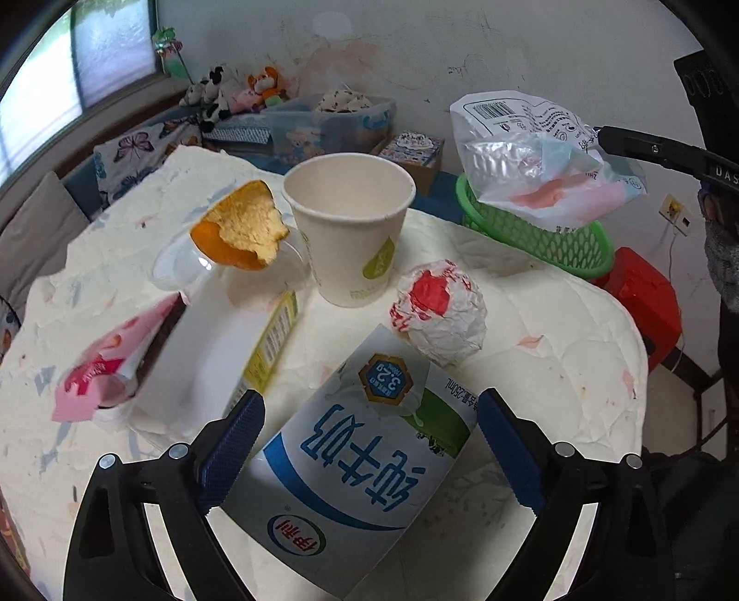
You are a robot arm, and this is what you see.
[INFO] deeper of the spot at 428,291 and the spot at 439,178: spot at 439,178
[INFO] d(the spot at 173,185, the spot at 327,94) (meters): 0.776
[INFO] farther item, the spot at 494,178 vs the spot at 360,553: spot at 494,178
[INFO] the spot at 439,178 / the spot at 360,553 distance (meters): 1.059
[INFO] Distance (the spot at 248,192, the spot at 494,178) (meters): 0.137
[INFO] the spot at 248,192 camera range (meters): 0.149
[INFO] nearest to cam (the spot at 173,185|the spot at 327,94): spot at 173,185
